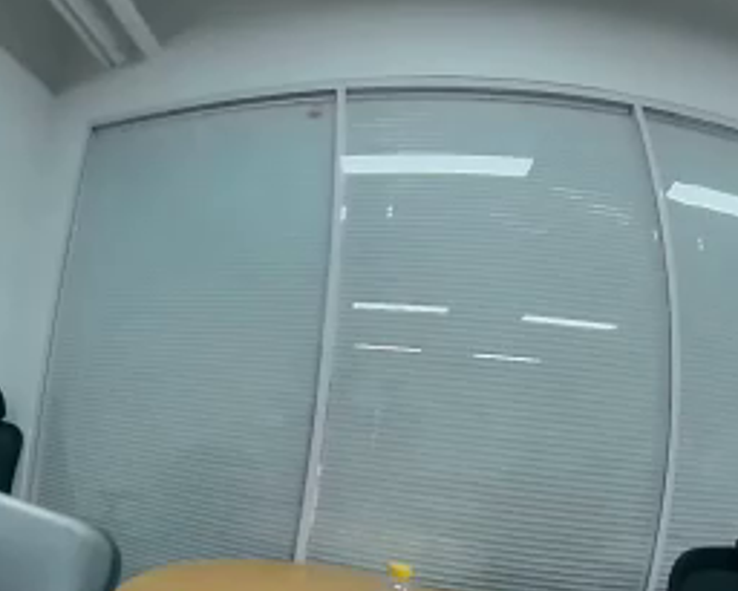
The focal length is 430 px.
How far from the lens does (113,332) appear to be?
4.487 feet

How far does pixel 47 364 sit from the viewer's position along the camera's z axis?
1317mm

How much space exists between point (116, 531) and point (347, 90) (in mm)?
1796

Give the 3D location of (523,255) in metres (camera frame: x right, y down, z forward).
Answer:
(0.477, -0.129, 1.459)

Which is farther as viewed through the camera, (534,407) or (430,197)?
(430,197)

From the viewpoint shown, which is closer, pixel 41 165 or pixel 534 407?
pixel 534 407

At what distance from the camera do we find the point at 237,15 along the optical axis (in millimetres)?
1776

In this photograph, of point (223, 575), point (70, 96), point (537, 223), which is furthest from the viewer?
point (70, 96)

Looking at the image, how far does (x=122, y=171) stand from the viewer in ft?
5.116

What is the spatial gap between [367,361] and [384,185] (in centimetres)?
58.4

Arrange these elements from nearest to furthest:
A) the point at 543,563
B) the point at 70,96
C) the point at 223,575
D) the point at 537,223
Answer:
the point at 223,575 < the point at 543,563 < the point at 537,223 < the point at 70,96

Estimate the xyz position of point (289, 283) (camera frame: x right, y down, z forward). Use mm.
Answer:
(-249, -41, 1432)

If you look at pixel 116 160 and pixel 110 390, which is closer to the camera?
pixel 110 390

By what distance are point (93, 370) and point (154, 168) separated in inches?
32.71

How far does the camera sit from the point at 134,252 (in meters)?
1.459

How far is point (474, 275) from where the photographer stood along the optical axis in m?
1.441

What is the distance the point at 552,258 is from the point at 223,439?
1175mm

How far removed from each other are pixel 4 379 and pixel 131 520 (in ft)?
2.635

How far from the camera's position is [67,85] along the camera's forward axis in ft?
5.596

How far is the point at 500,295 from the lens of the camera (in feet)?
4.671

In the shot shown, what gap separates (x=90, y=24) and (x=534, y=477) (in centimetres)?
230.8

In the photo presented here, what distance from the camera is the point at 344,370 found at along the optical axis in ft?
4.447

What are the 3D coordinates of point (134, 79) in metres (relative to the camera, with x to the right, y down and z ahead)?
(-0.930, -1.011, 1.693)
